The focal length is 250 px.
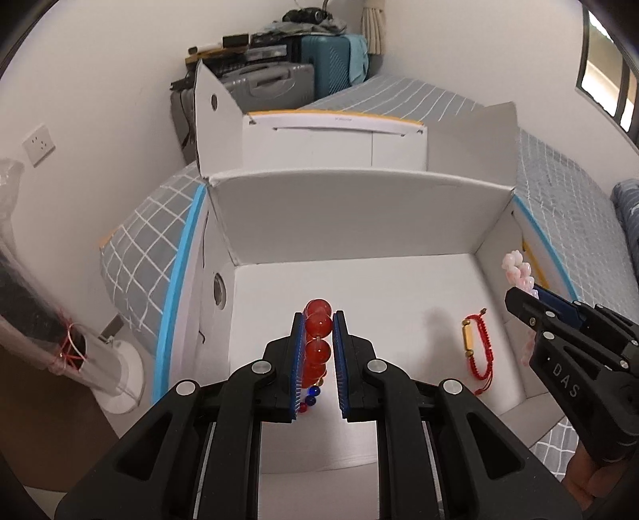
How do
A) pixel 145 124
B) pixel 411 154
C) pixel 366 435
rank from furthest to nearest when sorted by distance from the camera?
1. pixel 145 124
2. pixel 411 154
3. pixel 366 435

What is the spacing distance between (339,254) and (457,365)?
18.1cm

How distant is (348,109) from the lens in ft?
2.12

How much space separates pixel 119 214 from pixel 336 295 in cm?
77.2

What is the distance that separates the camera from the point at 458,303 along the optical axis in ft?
0.84

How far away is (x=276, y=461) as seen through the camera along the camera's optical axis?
0.520 ft

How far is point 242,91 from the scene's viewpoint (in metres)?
0.51

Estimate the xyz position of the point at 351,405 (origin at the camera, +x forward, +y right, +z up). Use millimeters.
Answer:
(62, 10, -41)

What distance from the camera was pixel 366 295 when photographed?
262 millimetres

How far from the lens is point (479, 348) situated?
0.22 m

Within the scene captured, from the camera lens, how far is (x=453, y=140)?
1.073 ft

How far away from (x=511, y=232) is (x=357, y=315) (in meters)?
0.21

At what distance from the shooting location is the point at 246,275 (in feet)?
0.88

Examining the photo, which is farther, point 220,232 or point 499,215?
point 499,215

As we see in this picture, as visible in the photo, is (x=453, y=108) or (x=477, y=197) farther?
(x=453, y=108)

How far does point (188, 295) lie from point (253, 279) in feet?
0.43

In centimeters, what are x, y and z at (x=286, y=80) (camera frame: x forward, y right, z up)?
(60.6, -9.6, 56.7)

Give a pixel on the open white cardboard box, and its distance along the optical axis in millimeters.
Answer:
(352,208), 226 millimeters

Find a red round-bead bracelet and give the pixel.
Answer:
(318, 343)
